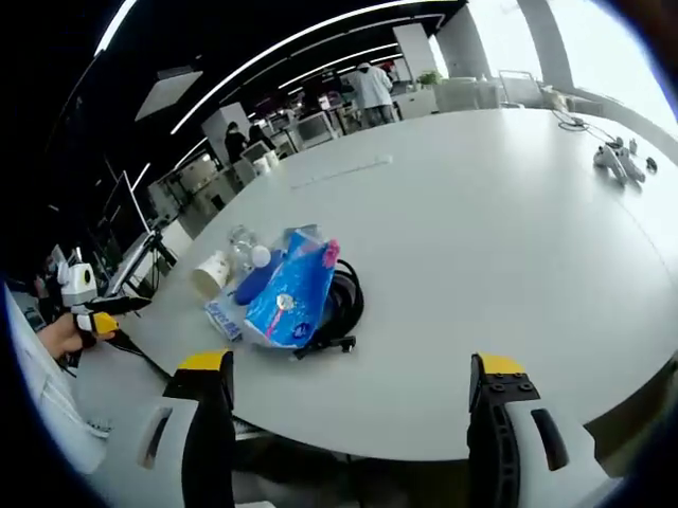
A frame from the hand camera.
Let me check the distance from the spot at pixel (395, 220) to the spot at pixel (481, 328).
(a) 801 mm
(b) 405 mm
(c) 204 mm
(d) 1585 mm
c

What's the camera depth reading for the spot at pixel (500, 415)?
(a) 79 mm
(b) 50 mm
b

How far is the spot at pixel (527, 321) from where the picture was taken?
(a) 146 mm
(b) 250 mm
a

